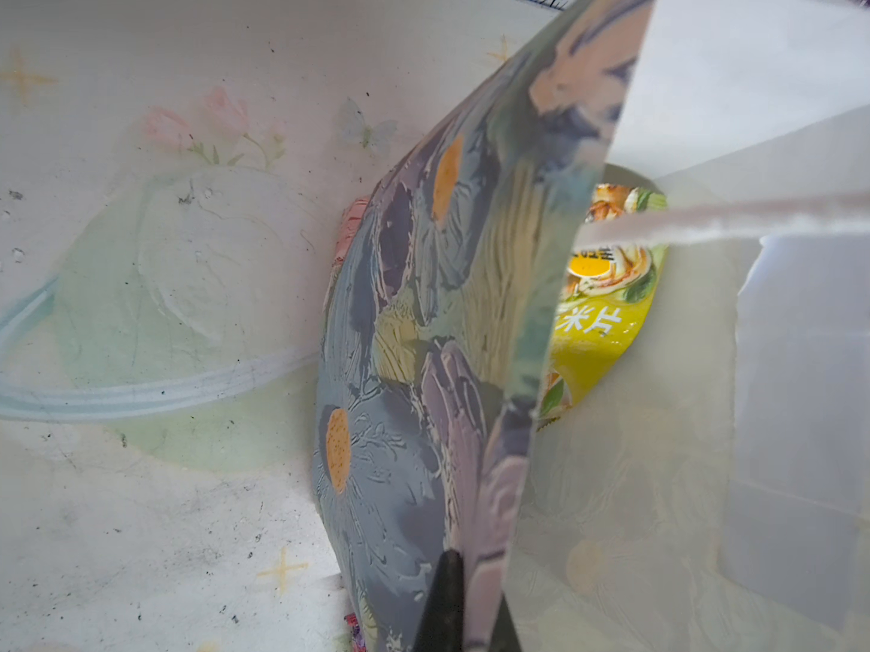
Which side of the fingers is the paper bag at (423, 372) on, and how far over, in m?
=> Left 0.014m.
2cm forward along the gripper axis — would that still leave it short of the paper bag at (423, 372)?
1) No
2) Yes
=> 2) Yes
